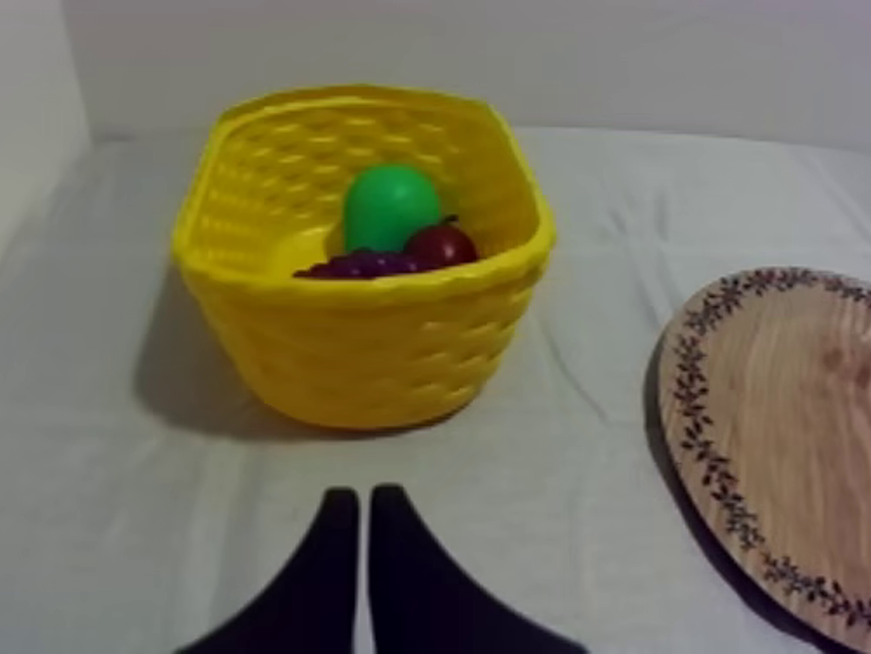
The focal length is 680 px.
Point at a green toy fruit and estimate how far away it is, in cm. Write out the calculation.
Pixel: (390, 202)
Opposite edges: (345, 208), (440, 208)
Size in the image = 440 − 345 = 95 px
Real size ≈ 6.3 cm
Depth = focal length × real size ÷ size in the image = 680 × 6.3 ÷ 95 = 45.1 cm
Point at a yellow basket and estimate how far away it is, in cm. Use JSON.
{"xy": [365, 355], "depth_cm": 30.5}
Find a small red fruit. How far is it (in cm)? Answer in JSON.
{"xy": [438, 246], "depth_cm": 40.3}
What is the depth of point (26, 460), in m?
0.363
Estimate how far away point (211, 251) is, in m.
0.379
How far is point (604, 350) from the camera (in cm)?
38.9
